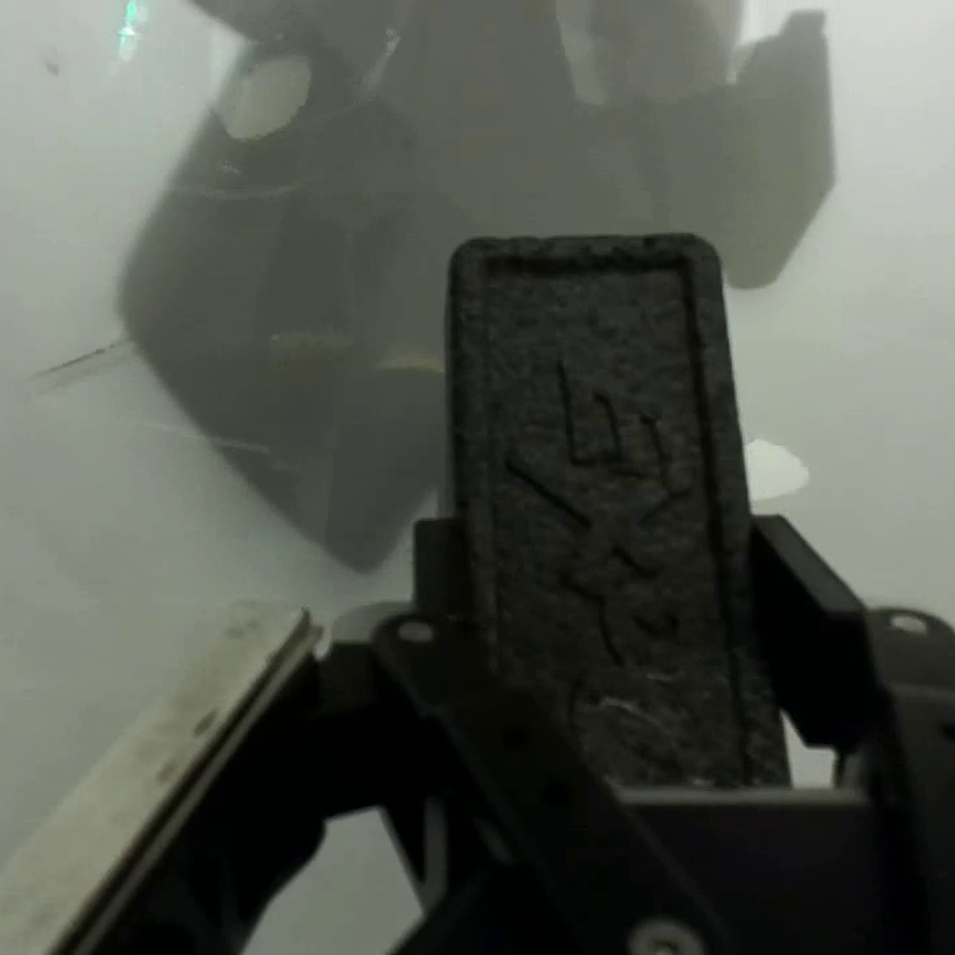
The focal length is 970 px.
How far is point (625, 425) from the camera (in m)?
0.153
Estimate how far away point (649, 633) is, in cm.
14.4
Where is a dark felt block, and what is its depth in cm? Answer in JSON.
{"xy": [594, 419], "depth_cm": 15.3}
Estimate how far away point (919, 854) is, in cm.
7.9
